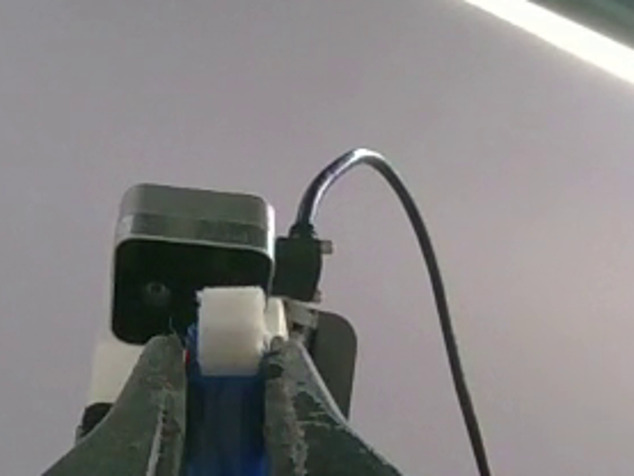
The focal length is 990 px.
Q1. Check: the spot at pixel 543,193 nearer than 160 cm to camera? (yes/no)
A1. yes

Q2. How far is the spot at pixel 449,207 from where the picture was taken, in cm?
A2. The depth is 80.4 cm.

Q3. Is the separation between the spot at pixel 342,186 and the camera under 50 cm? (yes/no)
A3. no

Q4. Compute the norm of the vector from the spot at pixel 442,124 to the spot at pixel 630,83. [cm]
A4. About 16.9 cm, straight-line.

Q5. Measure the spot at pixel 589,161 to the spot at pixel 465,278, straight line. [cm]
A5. That's roughly 14.8 cm.

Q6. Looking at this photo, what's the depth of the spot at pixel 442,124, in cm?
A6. Maybe 81.9 cm.

